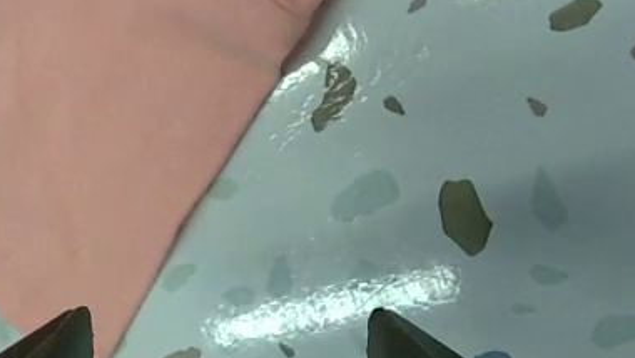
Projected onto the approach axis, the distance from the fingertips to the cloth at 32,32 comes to 4.7 in.
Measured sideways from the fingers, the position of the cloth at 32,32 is 2.7 in to the left.
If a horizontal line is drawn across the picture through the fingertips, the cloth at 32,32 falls above it.
